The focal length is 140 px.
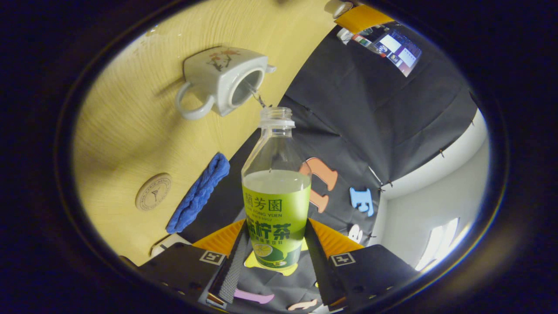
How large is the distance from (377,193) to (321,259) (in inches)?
62.70

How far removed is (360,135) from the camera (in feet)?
3.146

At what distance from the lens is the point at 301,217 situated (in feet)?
0.352

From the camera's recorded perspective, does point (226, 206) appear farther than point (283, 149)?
Yes

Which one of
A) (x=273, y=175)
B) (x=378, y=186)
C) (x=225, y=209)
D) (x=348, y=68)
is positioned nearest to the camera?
(x=273, y=175)

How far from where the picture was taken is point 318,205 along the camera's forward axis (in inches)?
30.78

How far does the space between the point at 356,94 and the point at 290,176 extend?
91.1 cm

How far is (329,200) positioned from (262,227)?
2.737ft

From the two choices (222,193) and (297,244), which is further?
(222,193)

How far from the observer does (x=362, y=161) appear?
1175mm

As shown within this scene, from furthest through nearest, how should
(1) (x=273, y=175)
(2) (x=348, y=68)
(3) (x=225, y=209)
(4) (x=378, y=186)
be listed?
(4) (x=378, y=186)
(2) (x=348, y=68)
(3) (x=225, y=209)
(1) (x=273, y=175)

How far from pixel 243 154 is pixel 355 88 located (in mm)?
833

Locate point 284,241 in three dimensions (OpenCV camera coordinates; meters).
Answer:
(0.002, 0.081, 0.104)

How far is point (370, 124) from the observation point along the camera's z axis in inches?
31.82

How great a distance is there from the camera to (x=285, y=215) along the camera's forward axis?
98 mm

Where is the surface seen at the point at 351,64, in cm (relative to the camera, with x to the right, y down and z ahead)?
(46.7, -72.1, 62.5)

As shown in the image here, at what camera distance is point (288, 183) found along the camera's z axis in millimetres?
98

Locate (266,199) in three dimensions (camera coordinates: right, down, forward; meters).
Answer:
(-0.010, 0.032, 0.095)

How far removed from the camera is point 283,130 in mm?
108

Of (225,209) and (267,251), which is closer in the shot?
(267,251)

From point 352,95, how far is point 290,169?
89.2 cm

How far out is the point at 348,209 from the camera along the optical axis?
2.981 ft

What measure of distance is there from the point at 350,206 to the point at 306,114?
2.828ft
